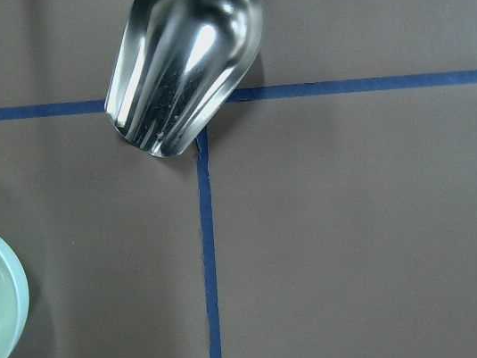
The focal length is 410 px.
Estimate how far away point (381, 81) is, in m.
0.329
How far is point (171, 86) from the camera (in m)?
0.318
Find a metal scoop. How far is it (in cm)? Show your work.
Position in the image: (191, 42)
Opposite edges: (120, 49), (239, 81)
Apparent span = √((239 - 120)² + (81 - 49)²) = 123 px
Actual span ≈ 9.3 cm
Distance from the camera = focal length × actual span / apparent span = 410 × 9.3 / 123 = 31.0 cm
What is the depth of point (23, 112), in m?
0.344
